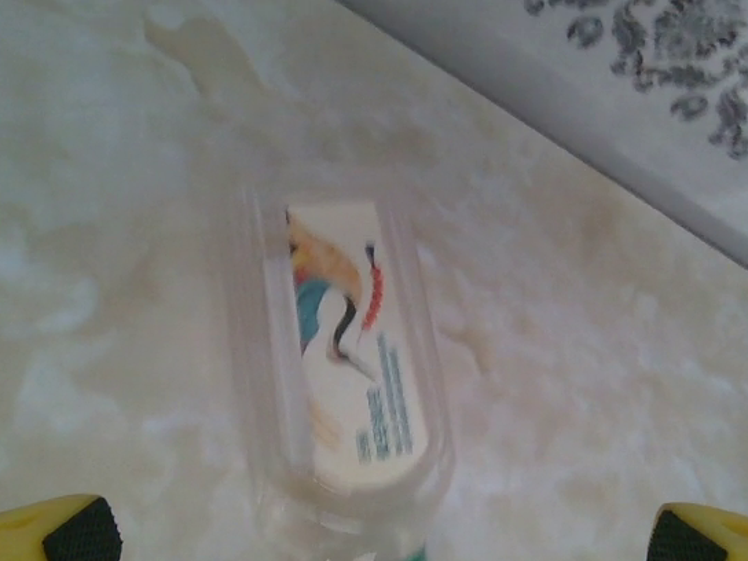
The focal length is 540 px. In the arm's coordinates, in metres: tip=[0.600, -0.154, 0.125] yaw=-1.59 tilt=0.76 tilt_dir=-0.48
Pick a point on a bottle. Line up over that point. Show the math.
Bottle: pixel (347, 409)
Spot straight below the gripper: (262, 483)
Error right in the image ≈ 0.017 m
Error up in the image ≈ 0.024 m
Image right, in the arm's axes = (cos(yaw), sin(yaw)) = (cos(-1.59), sin(-1.59)) = (-0.019, -1.000)
Image up, in the arm's axes = (-sin(yaw), cos(yaw)) = (1.000, -0.019)
Move = error right × image right + error up × image up = 0.017 × (-0.019, -1.000) + 0.024 × (1.000, -0.019) = (0.024, -0.017) m
New position = tip + move = (0.600, -0.154) + (0.024, -0.017) = (0.624, -0.171) m
Length of the move = √(0.024² + (-0.017)²) = 0.029 m
Lined up already (within 0.02 m)? 0.029 ≥ 0.02, so no
